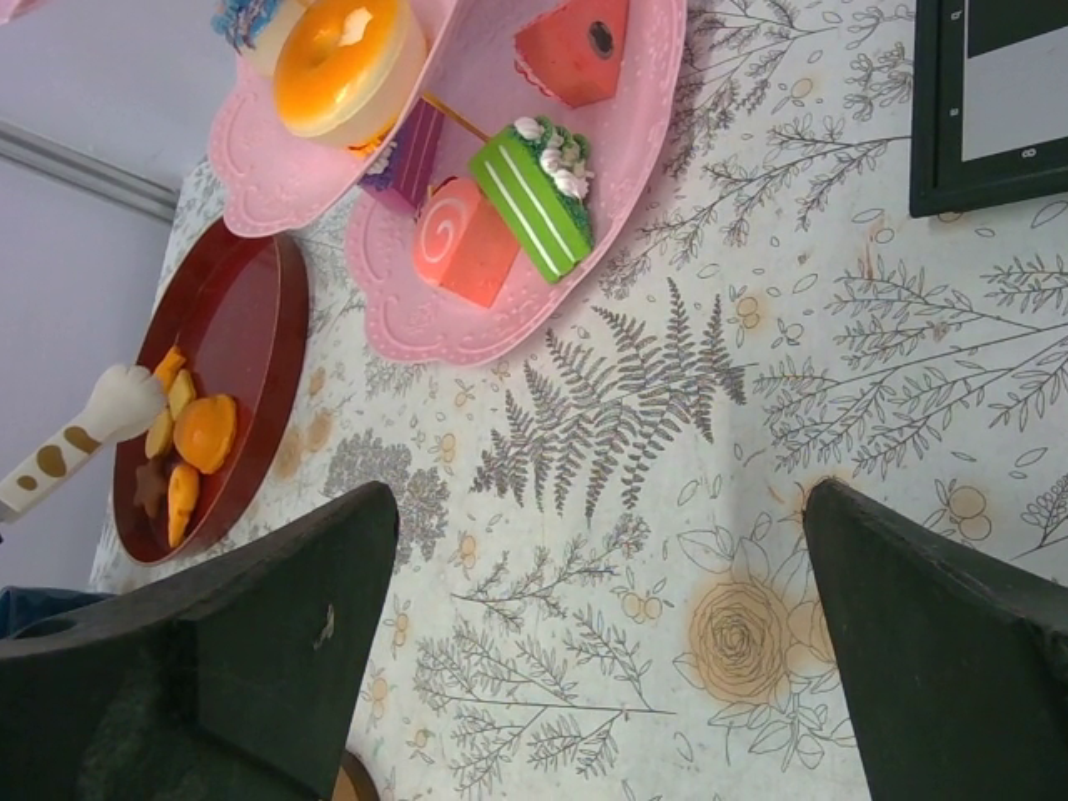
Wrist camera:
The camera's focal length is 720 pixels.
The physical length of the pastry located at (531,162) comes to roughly 6.9 centimetres.
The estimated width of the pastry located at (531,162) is 4.6 centimetres.
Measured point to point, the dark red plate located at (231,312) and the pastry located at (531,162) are 42.0 centimetres apart.
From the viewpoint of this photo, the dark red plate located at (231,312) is 63.2 centimetres away.
